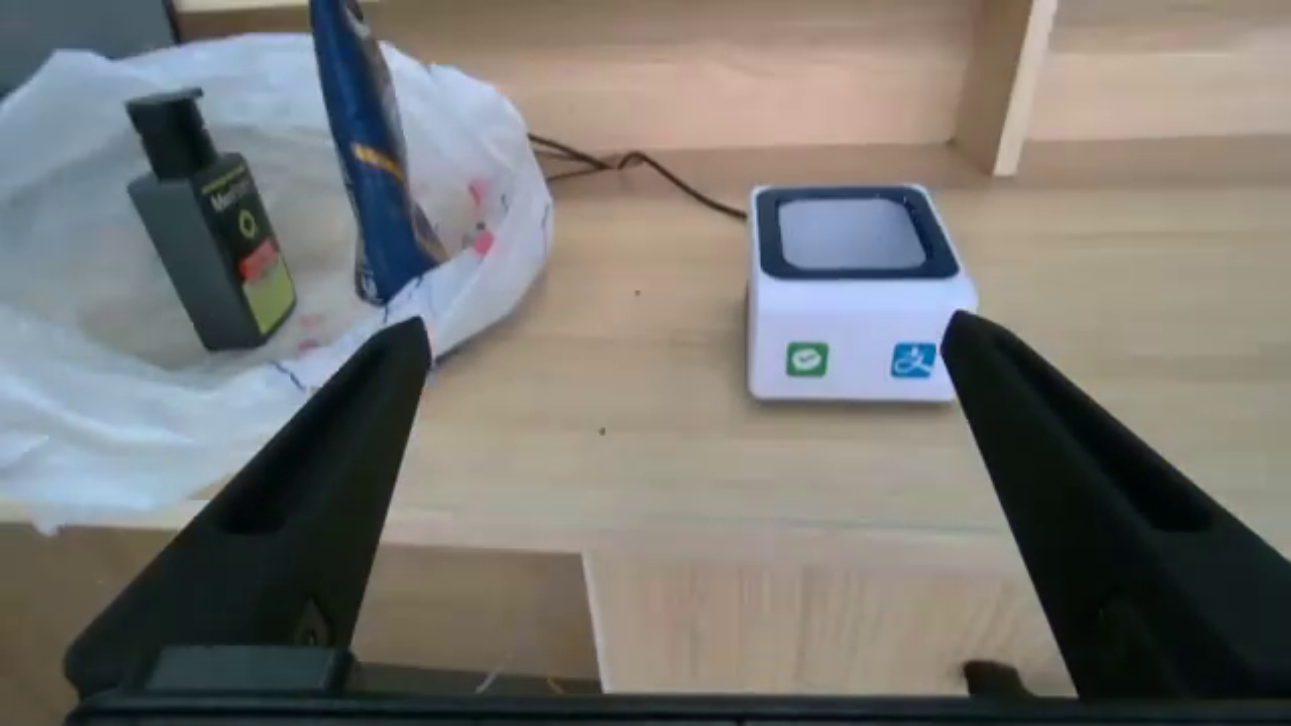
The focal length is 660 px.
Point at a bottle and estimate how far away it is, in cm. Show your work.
Position in the image: (212, 232)
Endpoints: (154, 243), (257, 192)
Apparent size = √((257 - 154)² + (243 - 192)²) = 115 px
Actual size ≈ 6.1 cm
Distance = focal length · actual size / apparent size = 660 · 6.1 / 115 = 35.0 cm
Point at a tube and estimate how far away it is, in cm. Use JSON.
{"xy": [374, 162], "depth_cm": 31.2}
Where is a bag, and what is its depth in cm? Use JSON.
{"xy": [81, 404], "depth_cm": 30.4}
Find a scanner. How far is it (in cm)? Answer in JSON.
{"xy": [858, 293], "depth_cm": 29.1}
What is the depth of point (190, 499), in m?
0.27
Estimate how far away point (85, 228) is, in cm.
38.8
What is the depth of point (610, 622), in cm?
30.3
